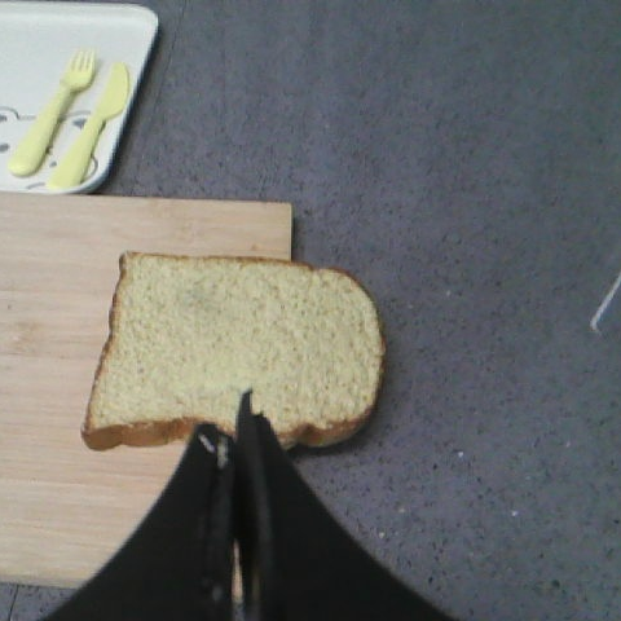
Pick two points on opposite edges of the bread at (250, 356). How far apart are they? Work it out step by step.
Real span: about 13.8 cm
Endpoints: (103, 350), (382, 362)
Span in pixels = sqrt((382 - 103)^2 + (362 - 350)^2) = 279 px
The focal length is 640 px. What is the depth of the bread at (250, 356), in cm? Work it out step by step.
Depth = focal length * real span / span in pixels = 640 * 13.8 / 279 = 31.7 cm
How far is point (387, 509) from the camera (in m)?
0.299
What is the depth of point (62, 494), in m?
0.292
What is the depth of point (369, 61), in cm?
54.5
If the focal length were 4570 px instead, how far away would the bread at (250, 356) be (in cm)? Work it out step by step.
Depth = focal length * real span / span in pixels = 4570 * 13.8 / 279 = 226.0 cm
